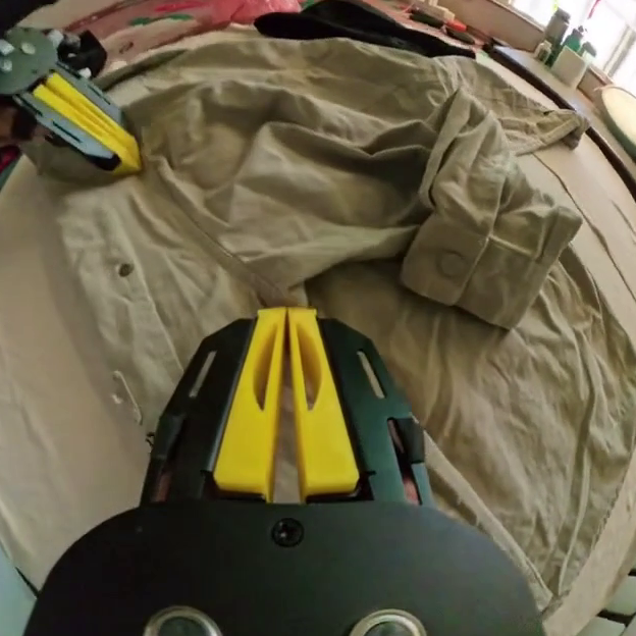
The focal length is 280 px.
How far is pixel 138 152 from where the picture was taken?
18.3 centimetres

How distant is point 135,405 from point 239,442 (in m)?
0.100

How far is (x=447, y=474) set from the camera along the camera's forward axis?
149 mm

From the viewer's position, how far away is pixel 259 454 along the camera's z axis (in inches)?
2.51

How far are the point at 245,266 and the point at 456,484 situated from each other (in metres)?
0.184

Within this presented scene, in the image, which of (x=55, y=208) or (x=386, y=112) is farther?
(x=386, y=112)

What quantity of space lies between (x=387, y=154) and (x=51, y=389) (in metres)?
0.299

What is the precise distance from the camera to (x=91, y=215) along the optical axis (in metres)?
0.159

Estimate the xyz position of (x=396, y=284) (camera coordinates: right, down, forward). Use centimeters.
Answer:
(5.3, -2.2, 18.6)

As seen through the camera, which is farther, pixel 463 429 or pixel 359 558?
pixel 463 429

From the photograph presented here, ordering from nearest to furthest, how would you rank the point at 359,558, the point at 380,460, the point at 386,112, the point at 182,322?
1. the point at 359,558
2. the point at 380,460
3. the point at 182,322
4. the point at 386,112

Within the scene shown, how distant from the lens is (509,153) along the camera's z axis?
0.551ft

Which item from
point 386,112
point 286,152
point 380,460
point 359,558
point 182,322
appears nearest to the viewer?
point 359,558

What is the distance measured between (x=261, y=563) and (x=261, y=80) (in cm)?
36.8

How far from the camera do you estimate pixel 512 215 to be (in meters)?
0.157

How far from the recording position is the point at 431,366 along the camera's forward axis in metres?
0.172

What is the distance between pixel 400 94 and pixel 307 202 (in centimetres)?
20.3

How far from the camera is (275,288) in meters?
0.155

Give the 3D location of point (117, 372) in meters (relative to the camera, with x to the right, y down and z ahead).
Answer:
(-0.109, 0.031, 0.130)

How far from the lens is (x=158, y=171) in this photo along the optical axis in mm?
182

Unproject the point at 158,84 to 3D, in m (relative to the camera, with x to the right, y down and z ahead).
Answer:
(-0.166, -0.258, 0.215)

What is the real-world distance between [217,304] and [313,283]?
0.059 meters
